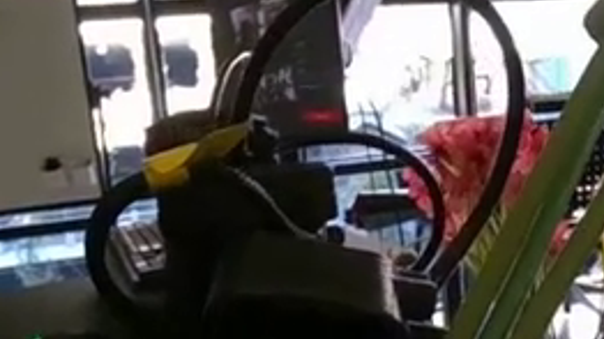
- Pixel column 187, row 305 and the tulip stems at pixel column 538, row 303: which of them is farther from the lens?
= pixel column 187, row 305
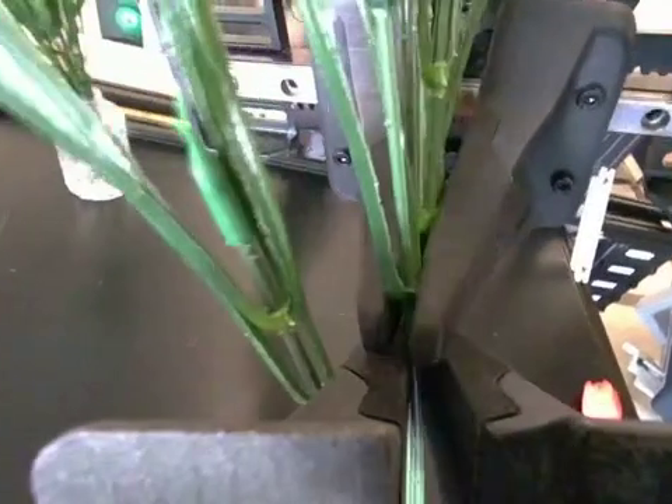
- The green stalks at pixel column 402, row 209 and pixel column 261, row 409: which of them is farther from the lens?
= pixel column 261, row 409
